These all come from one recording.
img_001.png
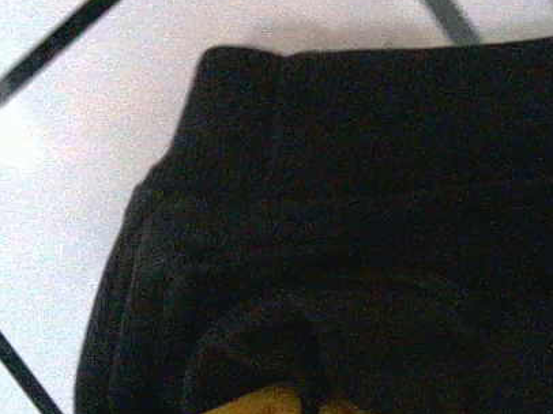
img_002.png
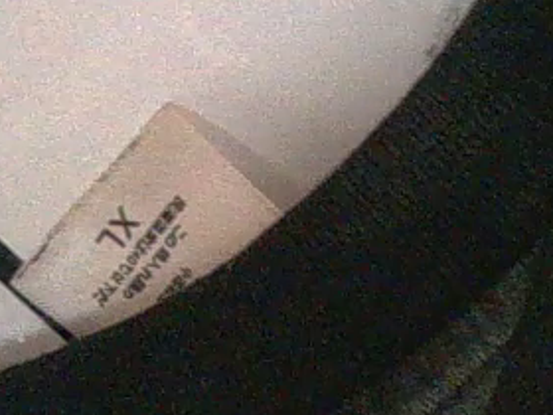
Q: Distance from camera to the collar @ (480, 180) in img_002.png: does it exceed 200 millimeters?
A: Nope
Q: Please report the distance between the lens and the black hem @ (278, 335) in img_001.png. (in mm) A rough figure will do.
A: About 85 millimeters
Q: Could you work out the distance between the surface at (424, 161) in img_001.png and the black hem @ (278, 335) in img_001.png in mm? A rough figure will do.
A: About 35 millimeters
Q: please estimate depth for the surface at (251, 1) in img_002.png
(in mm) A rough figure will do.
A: About 94 millimeters
